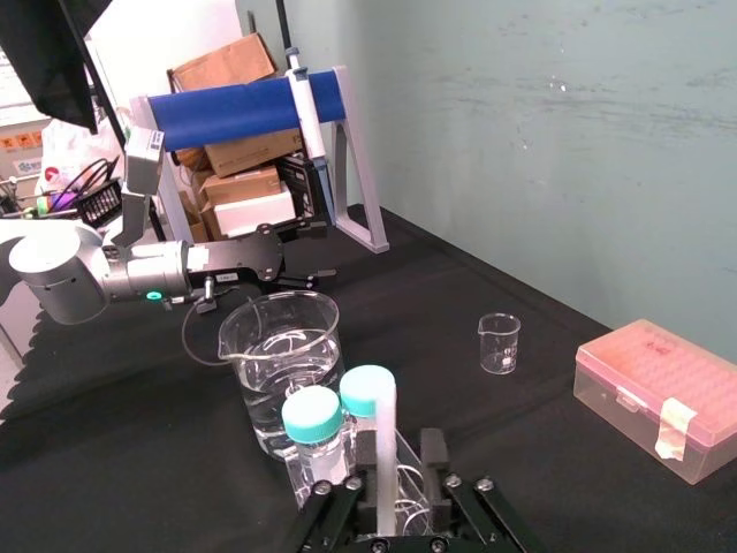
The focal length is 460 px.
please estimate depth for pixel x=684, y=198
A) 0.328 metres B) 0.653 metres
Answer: B
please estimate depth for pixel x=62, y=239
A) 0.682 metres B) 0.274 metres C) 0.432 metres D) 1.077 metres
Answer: C
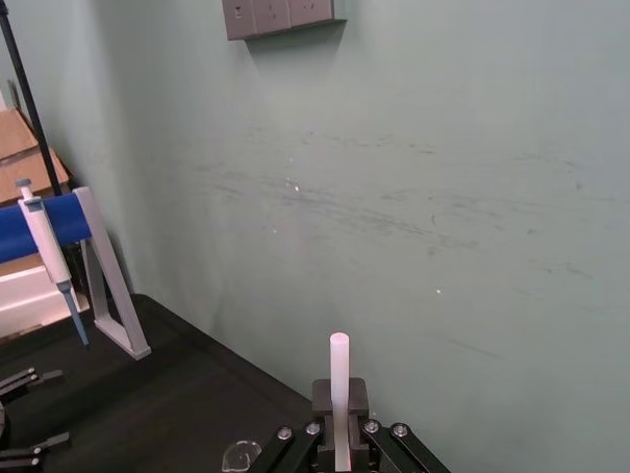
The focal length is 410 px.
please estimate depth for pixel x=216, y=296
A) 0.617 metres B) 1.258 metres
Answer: B
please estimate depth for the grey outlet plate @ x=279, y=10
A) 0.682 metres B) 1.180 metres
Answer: A
